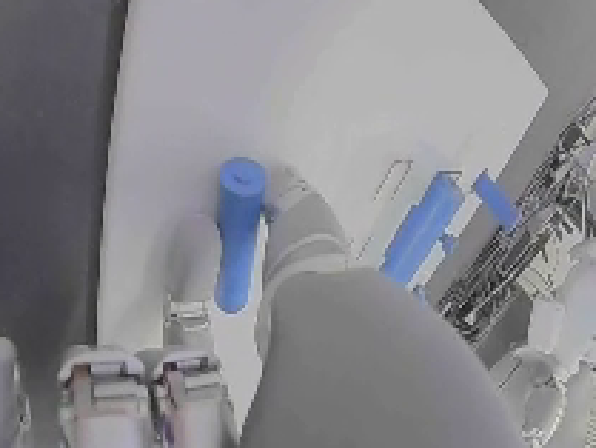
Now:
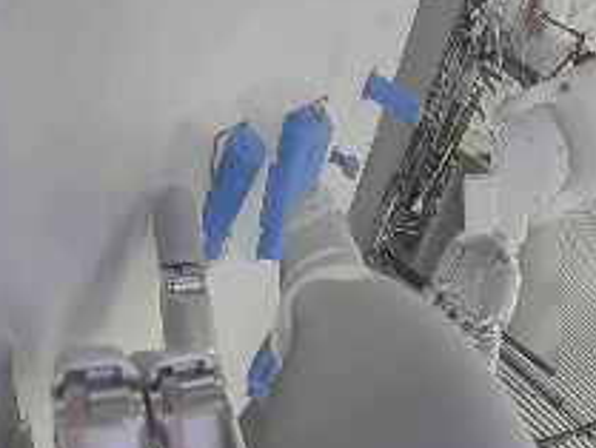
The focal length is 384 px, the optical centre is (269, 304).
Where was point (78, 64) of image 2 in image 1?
[337, 52]
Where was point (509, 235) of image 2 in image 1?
[562, 363]
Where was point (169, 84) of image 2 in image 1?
[373, 104]
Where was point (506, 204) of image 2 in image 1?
[566, 332]
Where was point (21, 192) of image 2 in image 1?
[268, 120]
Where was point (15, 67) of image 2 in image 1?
[308, 26]
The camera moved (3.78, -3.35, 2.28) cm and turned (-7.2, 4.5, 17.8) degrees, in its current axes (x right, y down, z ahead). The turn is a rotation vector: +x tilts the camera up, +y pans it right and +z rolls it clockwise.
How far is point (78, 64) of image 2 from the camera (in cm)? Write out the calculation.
Match in image 1: (337, 52)
Lens distortion: too large to triangulate
Estimated depth: about 8.2 cm
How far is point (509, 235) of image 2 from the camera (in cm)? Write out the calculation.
Match in image 1: (562, 363)
Lens distortion: too large to triangulate
Estimated depth: about 35.2 cm
